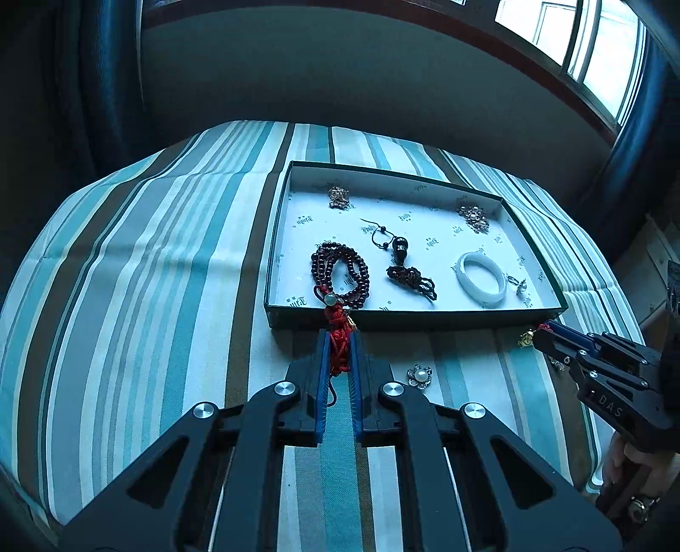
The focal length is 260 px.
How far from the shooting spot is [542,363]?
0.699 ft

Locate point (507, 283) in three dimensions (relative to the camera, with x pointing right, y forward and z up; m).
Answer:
(0.208, 0.278, -0.009)

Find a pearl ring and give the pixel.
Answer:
[519,286]

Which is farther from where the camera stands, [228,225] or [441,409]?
[228,225]

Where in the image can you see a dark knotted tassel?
(410,278)

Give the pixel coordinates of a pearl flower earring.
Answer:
(419, 375)

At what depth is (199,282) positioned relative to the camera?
0.216 m

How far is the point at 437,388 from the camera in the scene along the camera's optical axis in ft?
0.619

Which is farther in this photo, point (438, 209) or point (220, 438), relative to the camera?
point (438, 209)

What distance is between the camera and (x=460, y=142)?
762 mm

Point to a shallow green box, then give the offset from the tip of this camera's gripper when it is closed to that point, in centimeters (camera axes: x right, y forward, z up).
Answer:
(425,316), offset (6.7, 6.5, 0.2)

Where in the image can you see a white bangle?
(482, 278)

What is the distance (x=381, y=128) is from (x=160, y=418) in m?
0.869

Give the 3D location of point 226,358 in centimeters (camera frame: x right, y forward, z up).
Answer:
(-8.7, 17.9, -6.3)

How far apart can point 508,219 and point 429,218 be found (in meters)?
0.144

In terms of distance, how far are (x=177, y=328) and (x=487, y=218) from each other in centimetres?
43.0

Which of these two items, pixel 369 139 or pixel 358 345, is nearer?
pixel 358 345

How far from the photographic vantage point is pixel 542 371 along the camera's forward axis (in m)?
0.207

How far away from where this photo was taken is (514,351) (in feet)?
0.720

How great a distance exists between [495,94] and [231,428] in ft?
3.311

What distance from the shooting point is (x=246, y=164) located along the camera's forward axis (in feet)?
1.262

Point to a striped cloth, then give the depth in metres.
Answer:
(127, 276), 0.200 metres

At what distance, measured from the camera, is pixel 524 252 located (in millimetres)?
306
